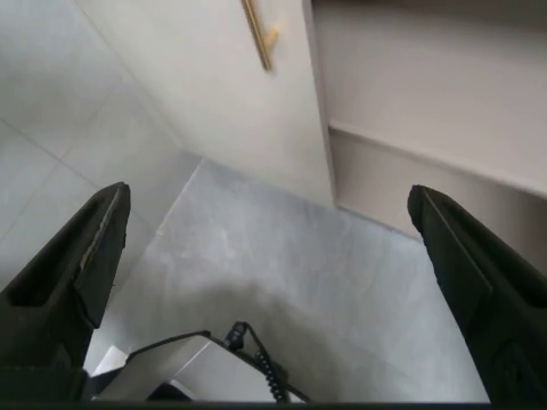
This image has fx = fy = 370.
camera range to the surface at (407, 289) (mm): 837
the surface at (350, 44) distance from viewpoint (mm): 599
est. distance the surface at (153, 44) to the surface at (187, 44) (mm): 82
the surface at (492, 82) z-depth (mm): 530
estimated depth of the surface at (441, 160) (mm): 502
Distance (the surface at (407, 289), the surface at (492, 82)) (mm): 468
